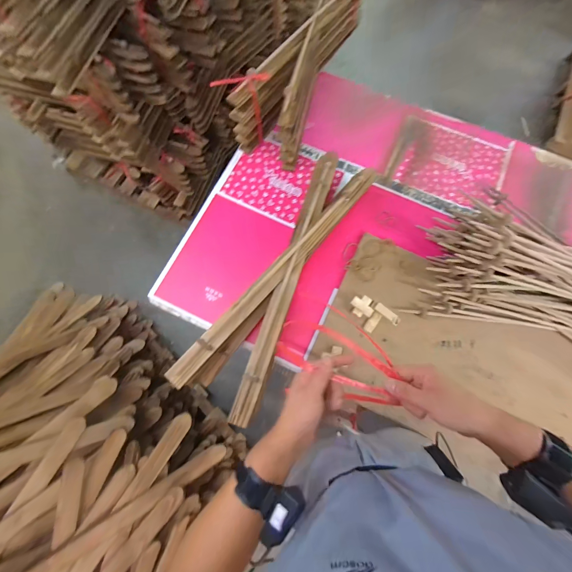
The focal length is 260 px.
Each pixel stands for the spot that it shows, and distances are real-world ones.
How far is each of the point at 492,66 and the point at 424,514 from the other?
1.923m

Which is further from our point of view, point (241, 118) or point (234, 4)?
point (234, 4)

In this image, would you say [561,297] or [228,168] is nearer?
[561,297]

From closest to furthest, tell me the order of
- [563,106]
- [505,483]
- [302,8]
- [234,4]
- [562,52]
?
[505,483] → [234,4] → [302,8] → [563,106] → [562,52]

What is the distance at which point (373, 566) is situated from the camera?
0.776 ft

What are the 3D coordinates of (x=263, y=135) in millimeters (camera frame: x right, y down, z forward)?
(-80, -527, 929)

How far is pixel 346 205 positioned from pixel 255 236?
1.328 feet

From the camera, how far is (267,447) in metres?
0.368

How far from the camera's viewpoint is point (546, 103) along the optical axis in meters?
1.576

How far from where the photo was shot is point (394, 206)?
34.55 inches

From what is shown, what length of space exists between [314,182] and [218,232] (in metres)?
0.385

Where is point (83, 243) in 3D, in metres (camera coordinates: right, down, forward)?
(-1.139, -0.238, 1.486)

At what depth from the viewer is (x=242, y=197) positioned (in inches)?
35.24

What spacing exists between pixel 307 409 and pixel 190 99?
3.676 ft

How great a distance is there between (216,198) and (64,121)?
92.1cm

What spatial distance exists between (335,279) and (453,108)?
146.0cm

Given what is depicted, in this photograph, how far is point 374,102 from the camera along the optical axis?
93.6 centimetres

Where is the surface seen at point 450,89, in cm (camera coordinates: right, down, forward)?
(94.6, -112.8, 152.3)

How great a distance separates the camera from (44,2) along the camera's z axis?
1.979 feet

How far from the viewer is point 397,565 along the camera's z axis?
233 millimetres

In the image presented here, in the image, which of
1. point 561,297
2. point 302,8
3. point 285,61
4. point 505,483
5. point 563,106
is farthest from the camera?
point 563,106

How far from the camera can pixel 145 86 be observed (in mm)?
859

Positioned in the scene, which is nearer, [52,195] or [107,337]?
[107,337]
